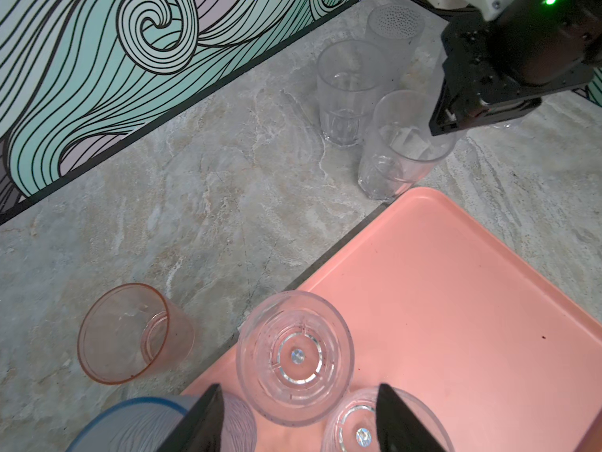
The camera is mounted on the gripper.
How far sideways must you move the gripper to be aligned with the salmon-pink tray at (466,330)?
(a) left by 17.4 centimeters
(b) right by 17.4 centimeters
(b) right by 17.4 centimeters
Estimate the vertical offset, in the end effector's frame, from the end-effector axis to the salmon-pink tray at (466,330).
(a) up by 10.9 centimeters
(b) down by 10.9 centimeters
(b) down by 10.9 centimeters
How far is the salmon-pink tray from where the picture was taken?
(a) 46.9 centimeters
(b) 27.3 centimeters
(b) 27.3 centimeters
